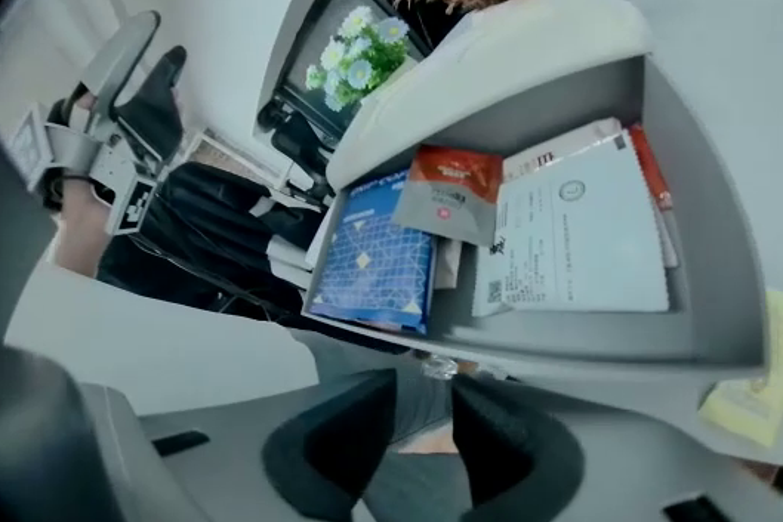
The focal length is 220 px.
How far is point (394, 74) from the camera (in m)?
0.257
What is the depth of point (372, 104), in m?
0.228
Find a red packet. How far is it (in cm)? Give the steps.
Location: (452, 192)
Edge pixels: (405, 186), (497, 202)
Size in the image = √((497 - 405)² + (202 - 186)²) = 93 px
True size ≈ 5.6 cm
Distance from the camera = focal length × true size / size in the image = 220 × 5.6 / 93 = 13.2 cm
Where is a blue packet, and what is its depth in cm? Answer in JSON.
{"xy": [378, 250], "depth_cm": 14.6}
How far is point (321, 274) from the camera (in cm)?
17.8
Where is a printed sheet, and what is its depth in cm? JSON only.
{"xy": [576, 237], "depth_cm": 8.6}
